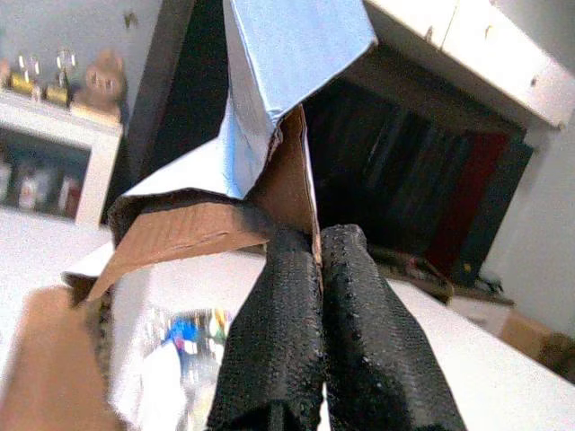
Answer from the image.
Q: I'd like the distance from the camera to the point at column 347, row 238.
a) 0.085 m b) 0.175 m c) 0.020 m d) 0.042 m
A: a
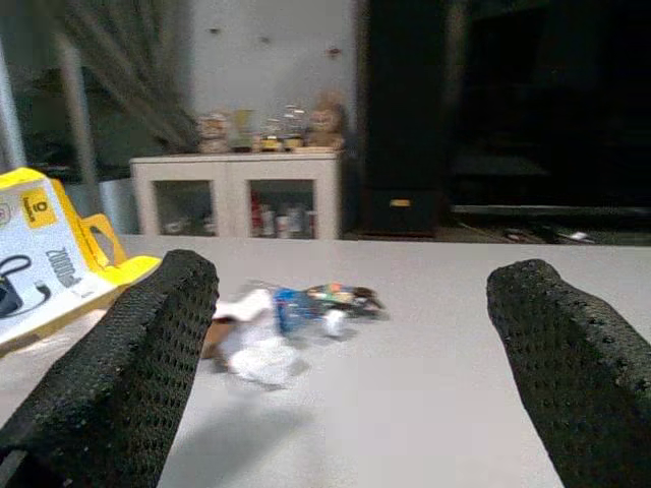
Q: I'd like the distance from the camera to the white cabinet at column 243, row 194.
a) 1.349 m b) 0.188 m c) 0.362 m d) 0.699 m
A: a
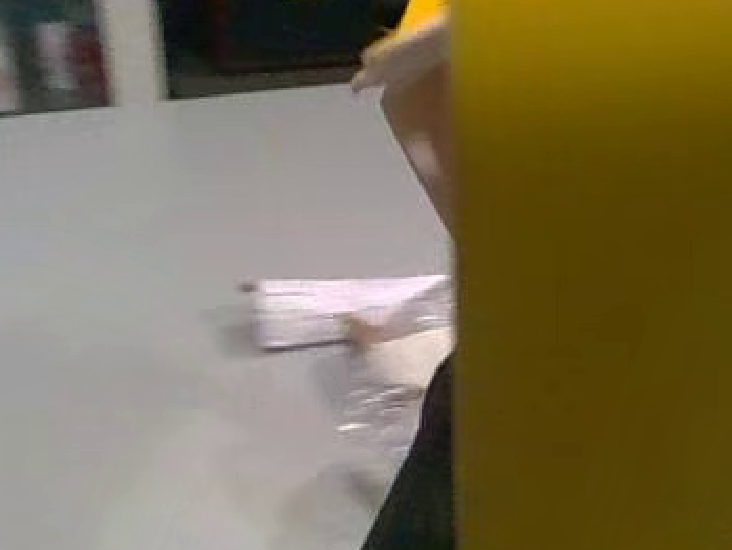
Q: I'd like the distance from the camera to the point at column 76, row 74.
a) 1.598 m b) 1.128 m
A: b
